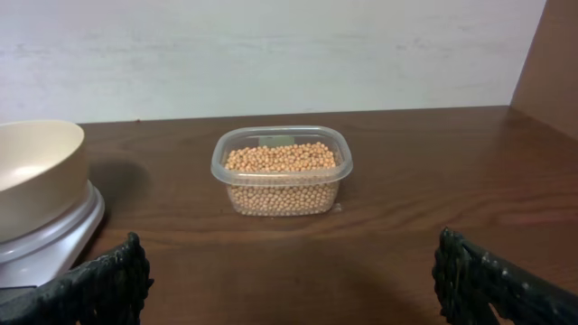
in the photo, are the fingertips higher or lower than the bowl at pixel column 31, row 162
lower

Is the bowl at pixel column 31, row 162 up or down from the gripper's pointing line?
down

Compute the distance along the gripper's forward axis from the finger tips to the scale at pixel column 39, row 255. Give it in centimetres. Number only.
14.0

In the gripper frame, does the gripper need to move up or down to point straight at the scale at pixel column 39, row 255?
down

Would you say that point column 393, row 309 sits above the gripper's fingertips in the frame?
no

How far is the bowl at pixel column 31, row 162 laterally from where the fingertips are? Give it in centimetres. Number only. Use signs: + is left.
31.0

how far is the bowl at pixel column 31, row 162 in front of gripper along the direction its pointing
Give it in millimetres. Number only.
244

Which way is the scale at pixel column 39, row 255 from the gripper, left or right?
left

